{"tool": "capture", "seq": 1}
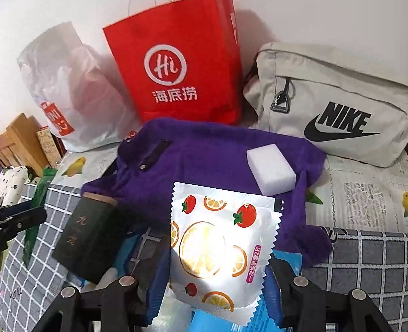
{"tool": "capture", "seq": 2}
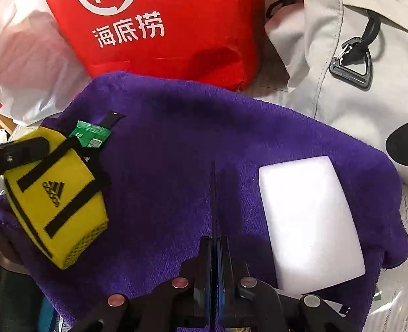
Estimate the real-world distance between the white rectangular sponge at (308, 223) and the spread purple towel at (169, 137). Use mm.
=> 139
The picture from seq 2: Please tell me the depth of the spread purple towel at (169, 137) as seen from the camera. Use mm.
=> 187
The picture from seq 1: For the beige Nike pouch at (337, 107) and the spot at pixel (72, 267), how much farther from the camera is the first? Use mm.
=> 73
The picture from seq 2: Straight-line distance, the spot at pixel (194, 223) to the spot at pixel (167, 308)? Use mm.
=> 85
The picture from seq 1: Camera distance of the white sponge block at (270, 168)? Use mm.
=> 280
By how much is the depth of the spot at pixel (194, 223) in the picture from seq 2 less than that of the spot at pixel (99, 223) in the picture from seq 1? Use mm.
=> 99
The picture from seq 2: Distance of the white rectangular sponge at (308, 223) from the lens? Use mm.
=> 97
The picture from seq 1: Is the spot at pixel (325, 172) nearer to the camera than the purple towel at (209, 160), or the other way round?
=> spot at pixel (325, 172)
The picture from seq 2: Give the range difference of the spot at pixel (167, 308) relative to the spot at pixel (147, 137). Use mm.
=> -134
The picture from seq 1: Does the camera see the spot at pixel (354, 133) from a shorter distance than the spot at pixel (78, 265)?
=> no
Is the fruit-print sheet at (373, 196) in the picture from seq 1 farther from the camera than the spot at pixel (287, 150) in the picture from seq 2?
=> yes
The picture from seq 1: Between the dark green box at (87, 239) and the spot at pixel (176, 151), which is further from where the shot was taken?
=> spot at pixel (176, 151)
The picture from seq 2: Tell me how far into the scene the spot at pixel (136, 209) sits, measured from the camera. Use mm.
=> 155
